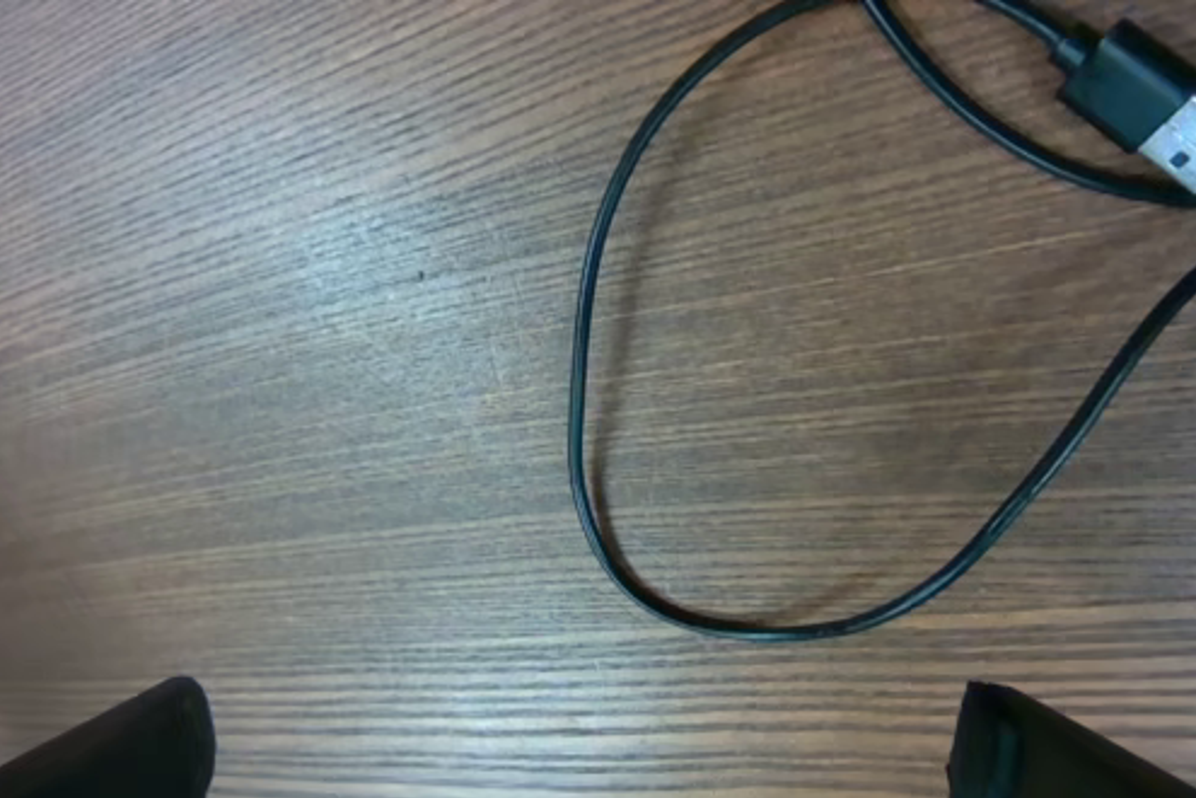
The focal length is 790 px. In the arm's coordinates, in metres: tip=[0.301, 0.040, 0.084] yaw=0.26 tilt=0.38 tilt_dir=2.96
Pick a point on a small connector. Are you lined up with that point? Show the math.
Small connector: pixel (1129, 88)
Where the gripper would land: (736, 480)
Gap right in the image: about 0.064 m
Gap up in the image: about 0.079 m
Image right, in the arm's axes = (cos(yaw), sin(yaw)) = (cos(0.26), sin(0.26)) = (0.966, 0.257)
Image up, in the arm's axes = (-sin(yaw), cos(yaw)) = (-0.257, 0.966)
Move = gap right * image right + gap up * image up = 0.064 * (0.966, 0.257) + 0.079 * (-0.257, 0.966) = (0.042, 0.093) m
New position = tip + move = (0.301, 0.040) + (0.042, 0.093) = (0.343, 0.133) m
Length of the move = sqrt(0.042^2 + 0.093^2) = 0.102 m
Lined up (within 0.02 m)? 0.102 >= 0.02, so no
